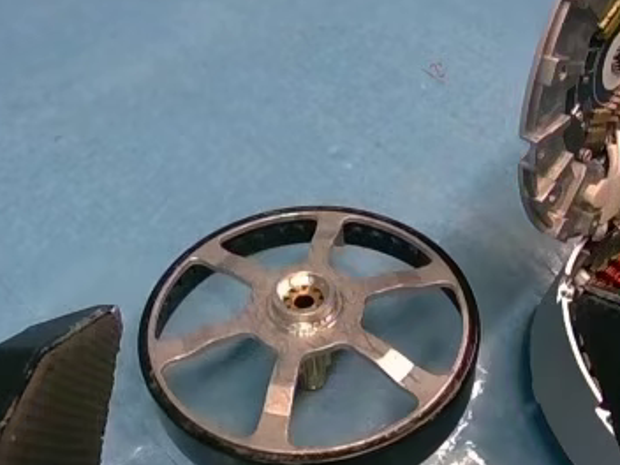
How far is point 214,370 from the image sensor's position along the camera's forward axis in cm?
18.9

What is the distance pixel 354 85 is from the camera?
26.6 centimetres

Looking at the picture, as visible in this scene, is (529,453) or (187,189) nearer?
(529,453)

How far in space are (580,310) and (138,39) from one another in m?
0.213

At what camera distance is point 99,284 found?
0.661 feet

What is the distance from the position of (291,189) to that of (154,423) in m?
0.089

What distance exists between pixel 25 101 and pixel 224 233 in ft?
0.330

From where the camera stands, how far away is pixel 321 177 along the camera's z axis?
23.6 cm

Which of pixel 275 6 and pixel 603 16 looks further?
pixel 275 6

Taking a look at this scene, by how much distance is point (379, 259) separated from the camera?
0.709 feet

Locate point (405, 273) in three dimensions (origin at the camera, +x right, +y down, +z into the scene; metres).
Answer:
(0.024, 0.011, 0.180)

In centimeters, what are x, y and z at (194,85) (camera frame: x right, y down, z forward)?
(-4.3, -5.4, 25.6)

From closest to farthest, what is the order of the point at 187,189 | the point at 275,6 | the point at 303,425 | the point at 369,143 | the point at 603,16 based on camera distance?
the point at 603,16 < the point at 303,425 < the point at 187,189 < the point at 369,143 < the point at 275,6

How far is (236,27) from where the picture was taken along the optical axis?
0.278 metres

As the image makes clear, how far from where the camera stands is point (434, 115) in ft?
0.855

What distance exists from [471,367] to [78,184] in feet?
0.447

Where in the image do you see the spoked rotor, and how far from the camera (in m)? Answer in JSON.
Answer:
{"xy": [314, 351], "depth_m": 0.163}

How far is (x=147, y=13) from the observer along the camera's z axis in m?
0.279
